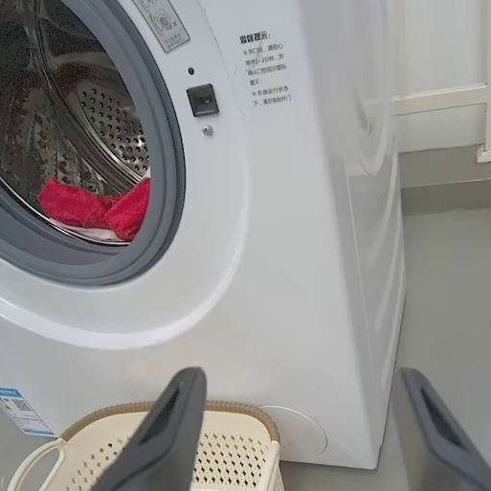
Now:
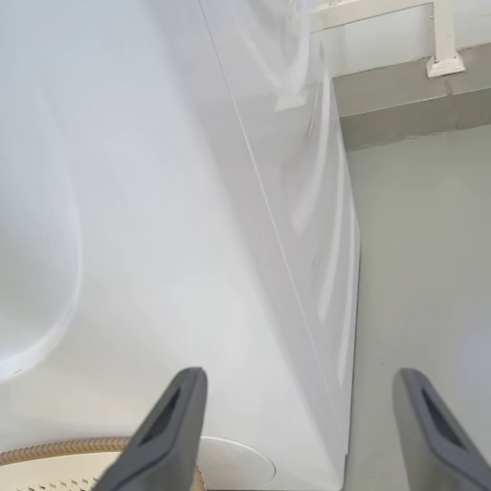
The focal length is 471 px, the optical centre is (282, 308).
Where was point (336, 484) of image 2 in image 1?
[372, 465]
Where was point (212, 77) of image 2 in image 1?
[339, 167]
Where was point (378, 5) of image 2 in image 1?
[440, 99]
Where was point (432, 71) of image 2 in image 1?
[480, 157]
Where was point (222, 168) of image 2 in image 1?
[338, 219]
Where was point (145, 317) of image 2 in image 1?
[264, 308]
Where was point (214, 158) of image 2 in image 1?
[335, 212]
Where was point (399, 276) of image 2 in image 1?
[436, 320]
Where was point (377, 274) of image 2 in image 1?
[418, 317]
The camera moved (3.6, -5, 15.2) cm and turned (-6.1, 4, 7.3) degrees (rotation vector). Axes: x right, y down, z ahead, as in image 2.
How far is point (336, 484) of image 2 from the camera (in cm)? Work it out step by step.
Match in image 1: (372, 465)
Lens distortion: small
With the camera's turn undone = (372, 465) rotated by (6.1, -4, -7.3) degrees = (352, 400)
Parallax in y = 400 - 484 = -84 px
Pixels from centre = 400 - 308 = 92 px
Depth = (focal length · move down - pixels from centre · move ahead) / parallax = (471 · (-5) - 92 · 15.2) / (-84) = (-2355 - 1398.4) / (-84) = -3753.4 / (-84) = 44.7 cm
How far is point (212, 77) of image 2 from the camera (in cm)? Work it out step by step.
Match in image 1: (339, 167)
Lens distortion: small
With the camera's turn undone = (339, 167) rotated by (6.1, -4, -7.3) degrees = (285, 107)
Parallax in x = 285 - 212 = 73 px
Pixels from centre = 285 - 282 = 3 px
Depth = (focal length · move right - pixels from centre · move ahead) / parallax = (471 · 3.6 - 3 · 15.2) / 73 = (1695.6 - 45.6) / 73 = 1650 / 73 = 22.6 cm
